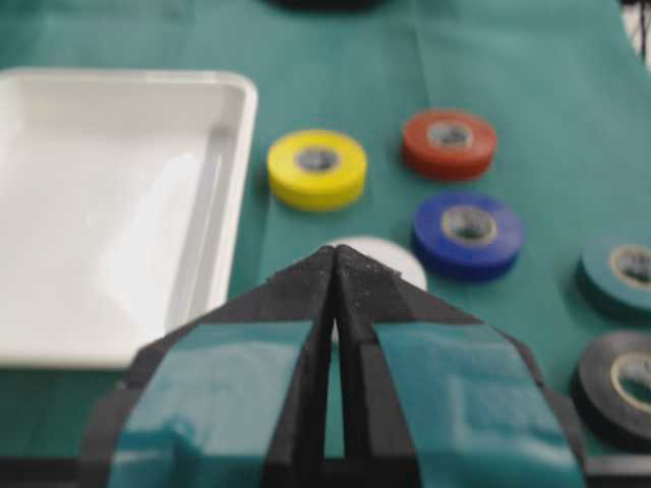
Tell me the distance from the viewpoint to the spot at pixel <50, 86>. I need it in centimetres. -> 50 centimetres
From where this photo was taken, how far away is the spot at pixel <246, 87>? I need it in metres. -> 0.49 metres
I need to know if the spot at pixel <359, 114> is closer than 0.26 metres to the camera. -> No
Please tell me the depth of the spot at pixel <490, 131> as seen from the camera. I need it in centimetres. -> 48 centimetres
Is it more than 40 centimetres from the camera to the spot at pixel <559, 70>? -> Yes
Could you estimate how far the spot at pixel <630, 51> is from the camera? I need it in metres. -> 0.63 metres
